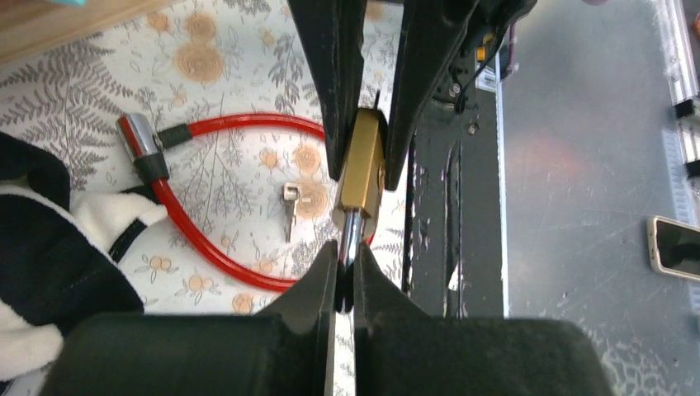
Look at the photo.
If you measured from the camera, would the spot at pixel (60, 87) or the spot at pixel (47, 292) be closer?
the spot at pixel (47, 292)

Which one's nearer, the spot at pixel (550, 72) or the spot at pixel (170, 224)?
the spot at pixel (170, 224)

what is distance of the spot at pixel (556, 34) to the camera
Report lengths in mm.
around 551 millimetres

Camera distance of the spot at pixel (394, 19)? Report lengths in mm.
around 447 millimetres

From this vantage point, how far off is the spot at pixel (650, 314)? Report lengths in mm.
around 478 millimetres

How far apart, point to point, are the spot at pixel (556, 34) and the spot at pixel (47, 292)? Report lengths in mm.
around 692 millimetres

